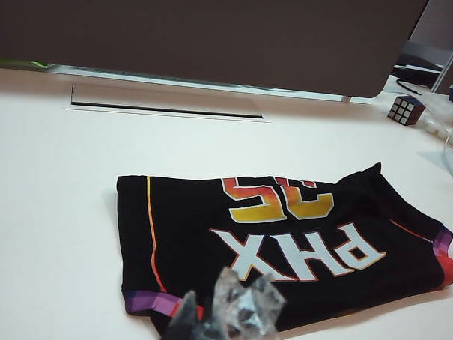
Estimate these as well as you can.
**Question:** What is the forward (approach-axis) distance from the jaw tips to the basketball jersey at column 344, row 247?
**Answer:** 26.8 centimetres

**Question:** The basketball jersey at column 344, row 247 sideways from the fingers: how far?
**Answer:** right 14.6 centimetres

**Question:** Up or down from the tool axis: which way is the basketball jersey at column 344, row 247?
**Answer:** down

